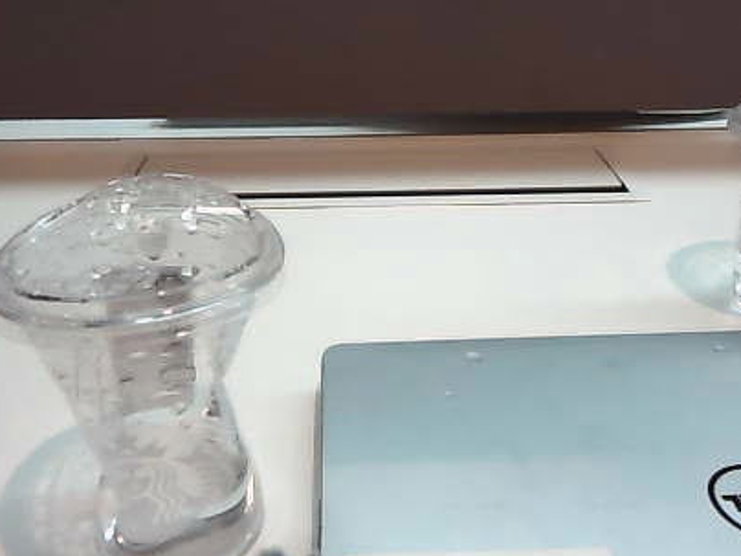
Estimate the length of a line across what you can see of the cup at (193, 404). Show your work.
True span ~ 14.3 cm
Endpoints: (97, 190), (254, 540)
Span in the image = sqrt((254 - 97)**2 + (540 - 190)**2) = 384 px
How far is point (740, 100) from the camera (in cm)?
72.8
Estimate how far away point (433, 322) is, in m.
0.46
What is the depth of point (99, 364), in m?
0.23
